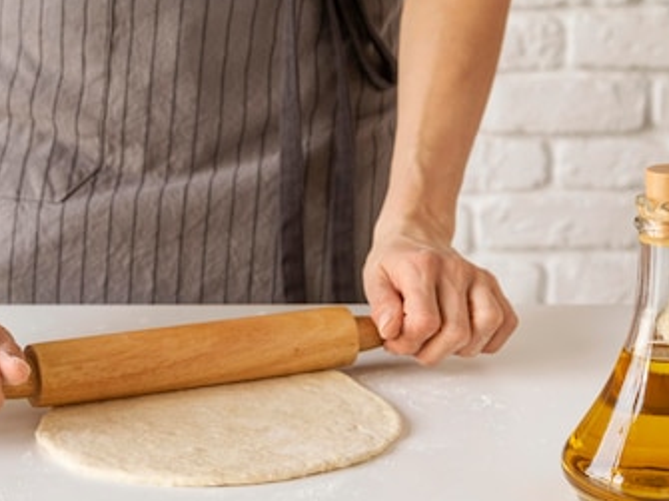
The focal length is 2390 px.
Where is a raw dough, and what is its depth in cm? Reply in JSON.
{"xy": [224, 432], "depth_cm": 143.3}
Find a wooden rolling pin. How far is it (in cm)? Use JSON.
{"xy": [190, 356], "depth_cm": 149.4}
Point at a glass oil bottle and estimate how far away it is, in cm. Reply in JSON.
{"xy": [662, 376], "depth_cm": 126.1}
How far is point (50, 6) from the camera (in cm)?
181.7
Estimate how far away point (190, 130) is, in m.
1.832
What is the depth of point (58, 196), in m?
1.847
